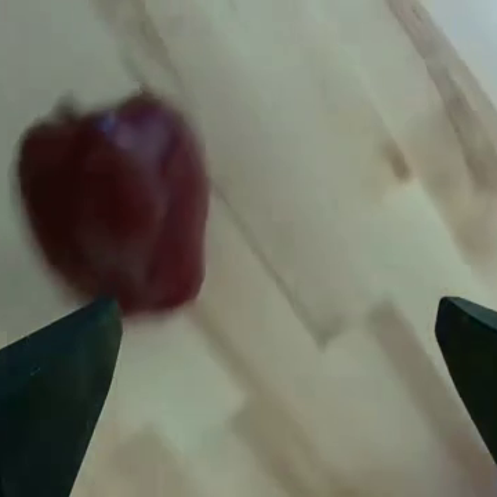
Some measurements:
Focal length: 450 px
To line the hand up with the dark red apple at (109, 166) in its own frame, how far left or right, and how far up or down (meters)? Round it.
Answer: left: 0.05 meters, up: 0.03 meters
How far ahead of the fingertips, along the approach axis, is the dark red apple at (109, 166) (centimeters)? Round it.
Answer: 5 centimeters
